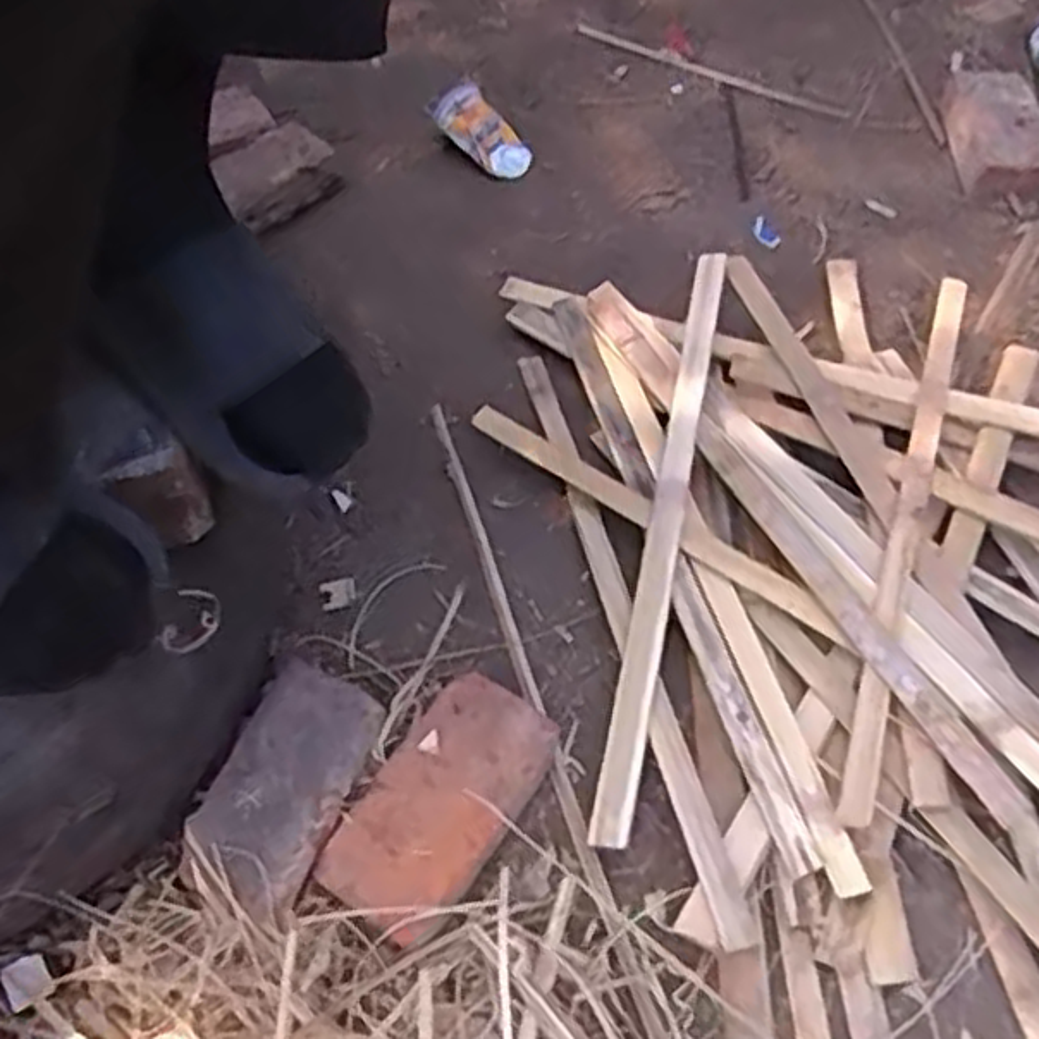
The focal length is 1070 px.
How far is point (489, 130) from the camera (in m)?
1.057
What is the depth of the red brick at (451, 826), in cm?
70.7
